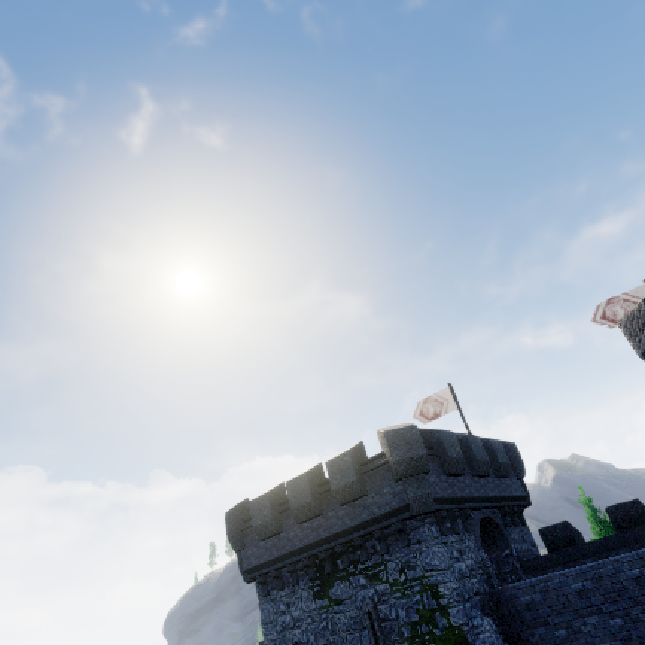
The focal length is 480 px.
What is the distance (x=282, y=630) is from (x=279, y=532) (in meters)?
3.99

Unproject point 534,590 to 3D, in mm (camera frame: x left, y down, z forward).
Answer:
(-7592, 9660, 17283)

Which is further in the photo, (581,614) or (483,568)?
(483,568)

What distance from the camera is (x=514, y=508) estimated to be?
23.2 meters

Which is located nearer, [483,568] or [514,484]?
[483,568]

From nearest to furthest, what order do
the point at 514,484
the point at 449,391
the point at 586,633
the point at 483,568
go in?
the point at 586,633 → the point at 483,568 → the point at 514,484 → the point at 449,391

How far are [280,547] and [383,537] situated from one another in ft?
17.7

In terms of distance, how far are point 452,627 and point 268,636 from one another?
9111 mm

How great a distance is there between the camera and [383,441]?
62.0 ft

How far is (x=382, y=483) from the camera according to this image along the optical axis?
739 inches

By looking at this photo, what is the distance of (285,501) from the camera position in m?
21.9

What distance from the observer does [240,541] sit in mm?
22996

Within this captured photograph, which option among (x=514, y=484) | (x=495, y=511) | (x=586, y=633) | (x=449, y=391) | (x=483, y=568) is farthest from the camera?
(x=449, y=391)

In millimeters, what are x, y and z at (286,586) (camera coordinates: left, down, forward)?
(1568, 11679, 21265)

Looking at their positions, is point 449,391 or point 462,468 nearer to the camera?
point 462,468

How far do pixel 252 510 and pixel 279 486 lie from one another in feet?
5.26

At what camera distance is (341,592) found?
63.4 feet

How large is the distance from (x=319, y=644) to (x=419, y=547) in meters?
6.23

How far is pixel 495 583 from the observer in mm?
18622

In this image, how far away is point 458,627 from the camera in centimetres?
1614

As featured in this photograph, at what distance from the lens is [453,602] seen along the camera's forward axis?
54.3 feet

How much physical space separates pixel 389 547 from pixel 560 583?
19.6 ft

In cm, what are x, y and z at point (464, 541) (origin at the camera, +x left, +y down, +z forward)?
(-558, 867, 1894)
